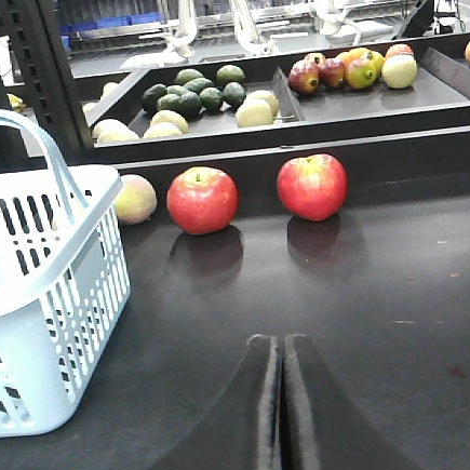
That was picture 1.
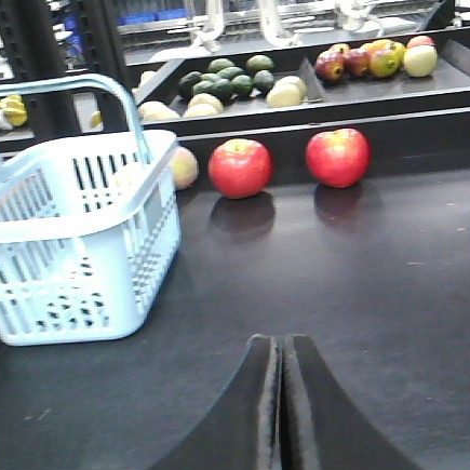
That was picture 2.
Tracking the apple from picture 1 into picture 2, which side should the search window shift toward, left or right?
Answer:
Right
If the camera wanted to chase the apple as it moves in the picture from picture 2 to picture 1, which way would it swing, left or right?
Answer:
Left
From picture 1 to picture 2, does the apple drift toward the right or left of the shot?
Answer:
Right
